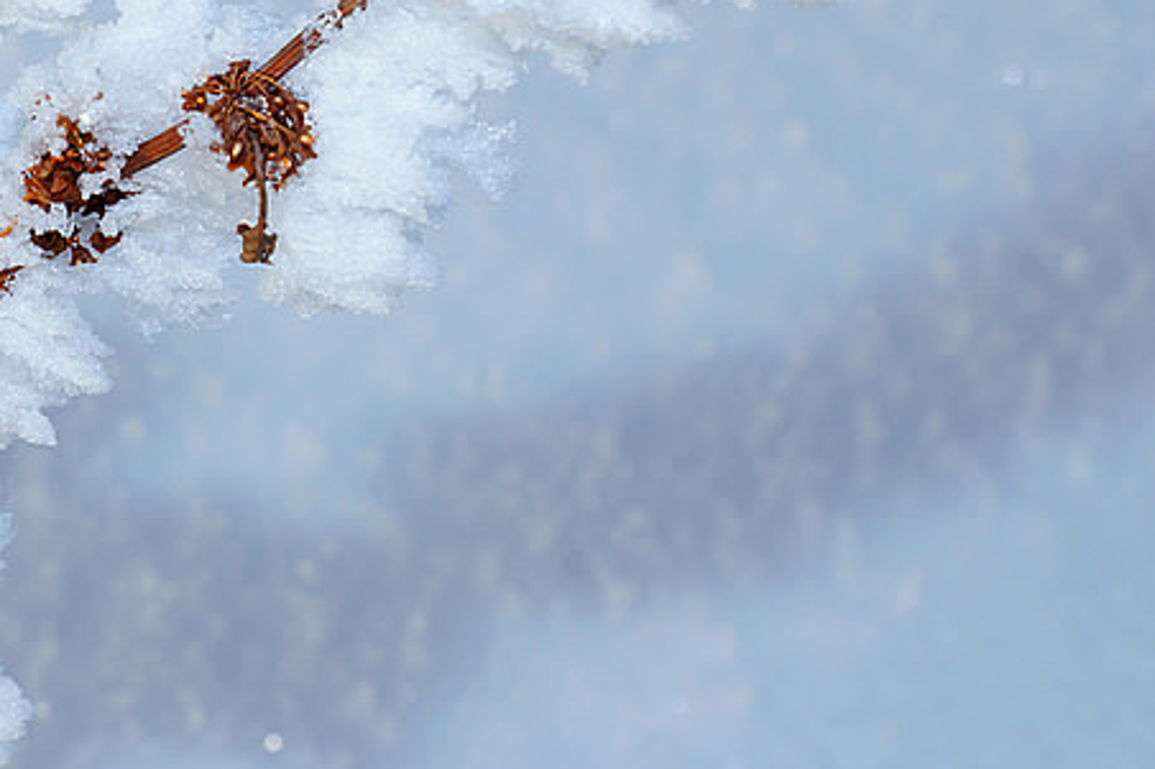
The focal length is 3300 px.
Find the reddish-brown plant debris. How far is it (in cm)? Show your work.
Location: (254, 139)
Edges: (241, 60), (269, 259)
Apparent span = √((269 − 241)² + (259 − 60)²) = 201 px
True span ≈ 1.2 cm
Depth = focal length × true span / apparent span = 3300 × 1.2 / 201 = 19.7 cm
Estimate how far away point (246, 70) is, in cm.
19.5
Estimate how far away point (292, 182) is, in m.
0.197
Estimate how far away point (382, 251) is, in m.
0.196
